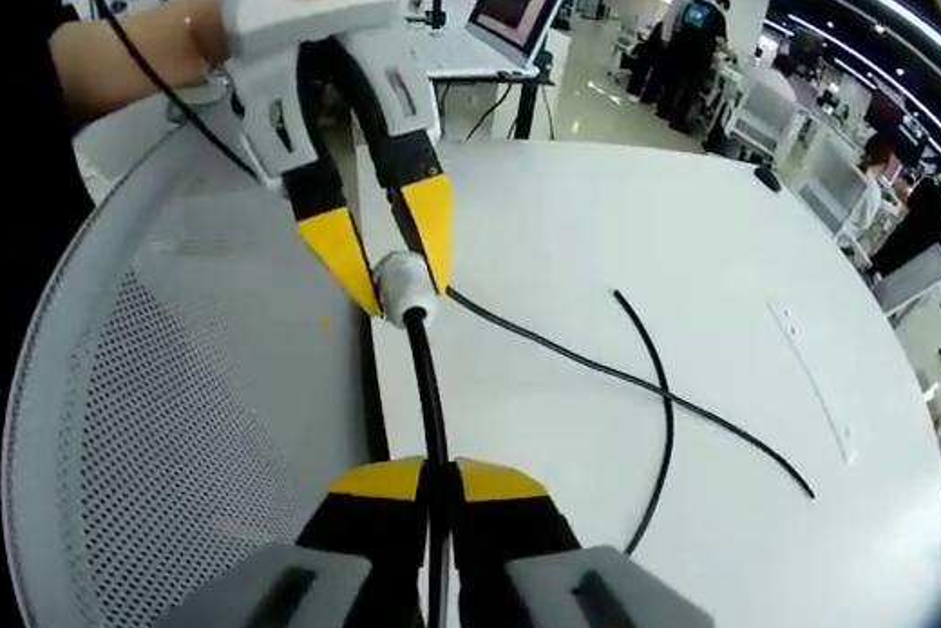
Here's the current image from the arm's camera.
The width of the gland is 0.02m.
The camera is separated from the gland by 0.14m.
